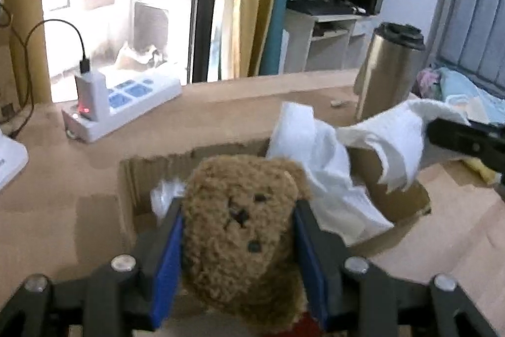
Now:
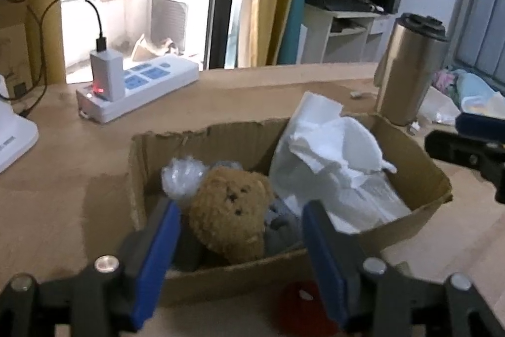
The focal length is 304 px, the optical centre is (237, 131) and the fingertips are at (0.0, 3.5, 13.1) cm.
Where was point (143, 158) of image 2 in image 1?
[131, 180]
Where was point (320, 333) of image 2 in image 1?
out of view
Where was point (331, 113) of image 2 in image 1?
[312, 125]
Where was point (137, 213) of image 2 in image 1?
[127, 232]
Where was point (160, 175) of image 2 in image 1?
[149, 197]
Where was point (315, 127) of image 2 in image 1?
[297, 139]
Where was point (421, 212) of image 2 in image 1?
[400, 226]
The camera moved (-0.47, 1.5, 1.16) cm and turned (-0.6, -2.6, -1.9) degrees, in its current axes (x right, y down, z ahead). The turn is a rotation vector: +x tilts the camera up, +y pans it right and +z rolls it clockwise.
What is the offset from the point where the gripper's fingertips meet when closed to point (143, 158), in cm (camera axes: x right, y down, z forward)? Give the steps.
In image 1: (131, 180)
Lens distortion: too large to triangulate
Depth ≈ 24.3 cm
Right of the camera ≈ -7.8 cm
Down from the camera ≈ 2.2 cm
Offset = (right, down, depth) − fingertips = (-7.8, 2.2, 24.3) − (0.0, 3.5, 13.1) = (-7.8, -1.3, 11.2) cm
Is that point where the fingertips would close? no
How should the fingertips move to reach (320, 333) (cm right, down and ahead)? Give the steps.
In image 1: out of view, so can't triangulate
Depth ≈ 16.4 cm
Right of the camera ≈ 5.6 cm
Down from the camera ≈ 13.5 cm
Offset = (right, down, depth) − fingertips = (5.6, 13.5, 16.4) − (0.0, 3.5, 13.1) = (5.6, 10.0, 3.3) cm
Is that point where the fingertips would close? no
